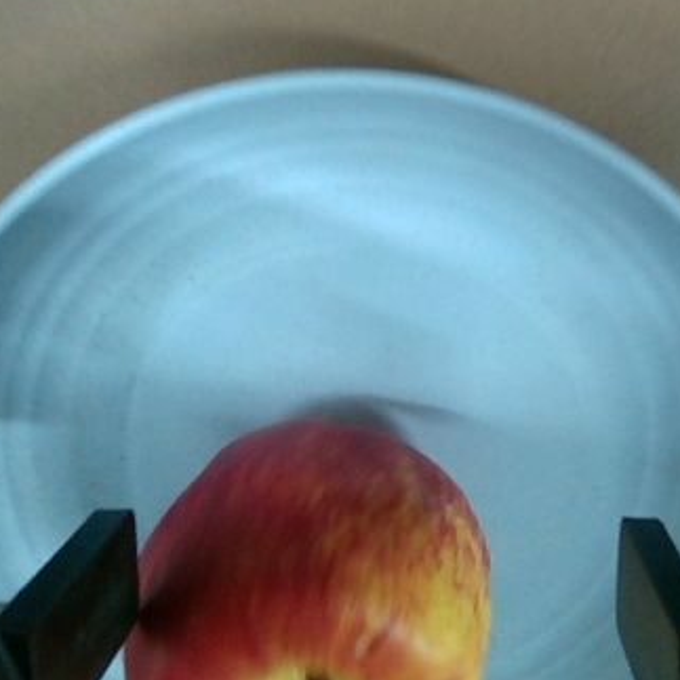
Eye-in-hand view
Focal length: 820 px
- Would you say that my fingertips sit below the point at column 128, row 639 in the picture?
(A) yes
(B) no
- (B)
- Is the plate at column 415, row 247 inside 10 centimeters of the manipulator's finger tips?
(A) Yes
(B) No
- (A)
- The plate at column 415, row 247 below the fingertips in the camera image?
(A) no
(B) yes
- (A)
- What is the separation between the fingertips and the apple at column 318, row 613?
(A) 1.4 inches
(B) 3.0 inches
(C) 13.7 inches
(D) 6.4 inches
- (A)
